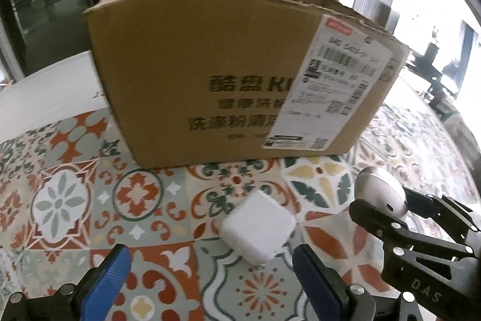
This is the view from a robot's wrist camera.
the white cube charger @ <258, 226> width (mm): 42
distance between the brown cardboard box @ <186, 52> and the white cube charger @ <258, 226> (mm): 119
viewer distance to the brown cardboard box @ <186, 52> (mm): 97
